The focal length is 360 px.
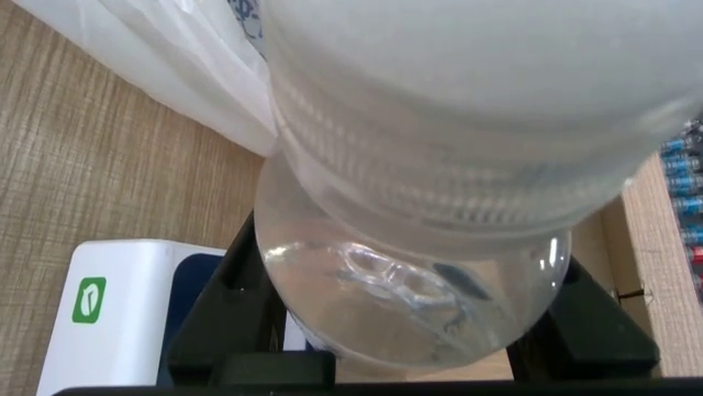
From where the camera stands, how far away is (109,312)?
134 millimetres

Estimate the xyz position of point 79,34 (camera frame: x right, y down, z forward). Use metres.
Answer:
(-0.119, -0.071, 0.157)

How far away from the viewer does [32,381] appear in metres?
0.140

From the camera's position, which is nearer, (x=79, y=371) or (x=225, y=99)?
(x=79, y=371)

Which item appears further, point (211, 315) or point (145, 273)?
point (145, 273)

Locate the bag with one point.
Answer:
(187, 55)

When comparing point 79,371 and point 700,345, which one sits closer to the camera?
point 79,371

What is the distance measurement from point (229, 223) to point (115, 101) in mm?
94

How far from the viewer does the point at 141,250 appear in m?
0.139

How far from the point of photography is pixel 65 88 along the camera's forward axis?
0.165 metres

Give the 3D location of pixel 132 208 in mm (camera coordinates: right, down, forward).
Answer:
(-111, 6, 184)

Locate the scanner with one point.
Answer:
(110, 319)

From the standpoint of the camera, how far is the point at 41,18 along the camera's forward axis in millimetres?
151

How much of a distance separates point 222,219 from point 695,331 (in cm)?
30.3

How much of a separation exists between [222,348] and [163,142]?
0.547 ft

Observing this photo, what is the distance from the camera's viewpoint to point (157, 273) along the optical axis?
137mm

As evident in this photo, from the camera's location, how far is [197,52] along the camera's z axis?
6.22 inches

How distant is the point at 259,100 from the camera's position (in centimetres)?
17.9

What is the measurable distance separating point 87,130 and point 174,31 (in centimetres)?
6.6
